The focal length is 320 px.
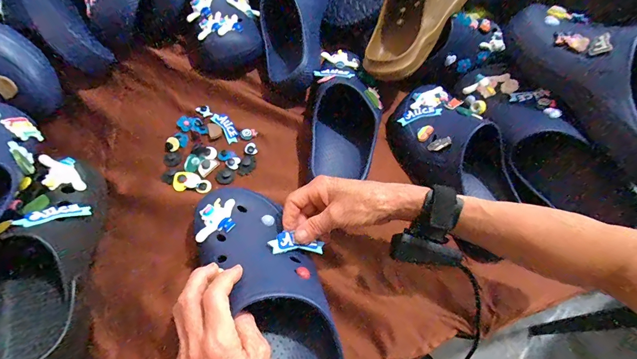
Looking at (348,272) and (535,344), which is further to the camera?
(535,344)

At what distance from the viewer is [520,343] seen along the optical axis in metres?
0.930

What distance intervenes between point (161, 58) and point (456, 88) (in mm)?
521

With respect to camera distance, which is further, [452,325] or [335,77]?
[335,77]

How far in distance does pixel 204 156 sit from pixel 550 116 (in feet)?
1.585

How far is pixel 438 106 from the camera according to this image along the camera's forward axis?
486 mm

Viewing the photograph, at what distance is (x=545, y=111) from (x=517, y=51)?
126 mm

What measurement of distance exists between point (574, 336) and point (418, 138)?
860 millimetres

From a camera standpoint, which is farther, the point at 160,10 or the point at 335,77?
the point at 160,10

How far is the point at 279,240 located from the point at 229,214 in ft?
0.227

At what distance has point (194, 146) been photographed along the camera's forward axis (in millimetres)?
482

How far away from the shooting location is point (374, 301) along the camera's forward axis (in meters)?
0.391

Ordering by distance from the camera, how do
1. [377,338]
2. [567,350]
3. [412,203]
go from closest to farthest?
[412,203]
[377,338]
[567,350]

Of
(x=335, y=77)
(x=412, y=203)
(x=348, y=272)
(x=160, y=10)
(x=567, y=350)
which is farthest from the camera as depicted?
(x=567, y=350)

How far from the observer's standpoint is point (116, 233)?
1.300 ft

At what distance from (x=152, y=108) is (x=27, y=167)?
0.686 feet

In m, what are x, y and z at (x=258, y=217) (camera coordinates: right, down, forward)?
(-0.071, 0.045, 0.376)

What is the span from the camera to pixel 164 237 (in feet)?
1.342

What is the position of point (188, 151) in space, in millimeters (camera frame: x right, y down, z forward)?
(-194, -41, 476)

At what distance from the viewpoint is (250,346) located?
10.92 inches

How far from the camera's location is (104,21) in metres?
0.514

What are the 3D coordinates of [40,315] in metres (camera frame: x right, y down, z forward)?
(-0.297, 0.145, 0.343)

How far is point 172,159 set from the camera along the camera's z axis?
0.468 metres
